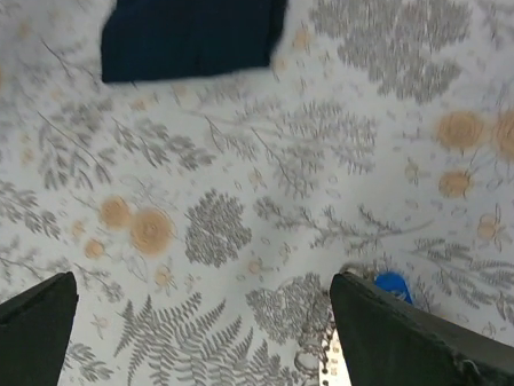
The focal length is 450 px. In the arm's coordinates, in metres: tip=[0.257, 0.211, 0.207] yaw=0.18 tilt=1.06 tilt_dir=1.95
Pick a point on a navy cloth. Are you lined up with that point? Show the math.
Navy cloth: at (198, 12)
Where the gripper would land if lowered vertically: (299, 288)
Offset right in the picture ≈ -0.067 m
Offset up in the picture ≈ 0.222 m
Picture right, in the arm's axes = (cos(yaw), sin(yaw)) = (cos(0.18), sin(0.18)) = (0.984, 0.179)
Picture up, in the arm's axes = (-sin(yaw), cos(yaw)) = (-0.179, 0.984)
Move = offset right · picture right + offset up · picture up = -0.067 · (0.984, 0.179) + 0.222 · (-0.179, 0.984) = (-0.106, 0.206) m
New position = tip + move = (0.257, 0.211) + (-0.106, 0.206) = (0.151, 0.417) m
Distance to move = √((-0.106)² + 0.206²) = 0.232 m
Lined up (within 0.02 m)? 0.232 ≥ 0.02, so no
